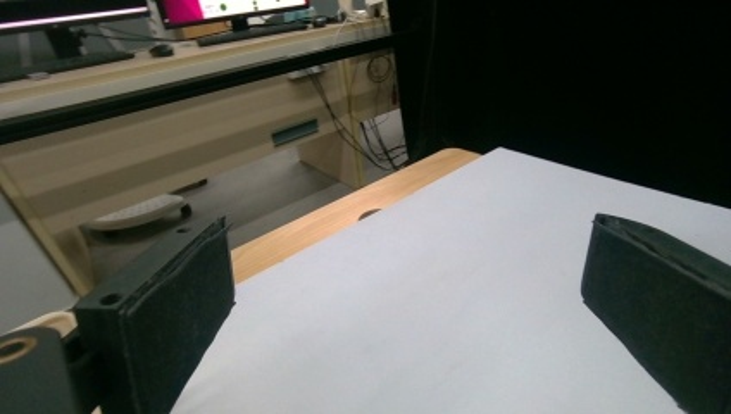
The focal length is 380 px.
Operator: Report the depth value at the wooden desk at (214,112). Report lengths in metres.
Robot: It's 1.327 m away.
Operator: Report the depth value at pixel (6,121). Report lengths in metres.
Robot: It's 0.800 m away.
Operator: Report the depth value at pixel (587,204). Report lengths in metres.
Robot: It's 0.447 m away.
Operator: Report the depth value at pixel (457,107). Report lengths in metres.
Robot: It's 1.535 m away.
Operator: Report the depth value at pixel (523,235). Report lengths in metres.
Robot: It's 0.411 m away.
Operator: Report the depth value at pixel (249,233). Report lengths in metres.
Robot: It's 1.637 m away.
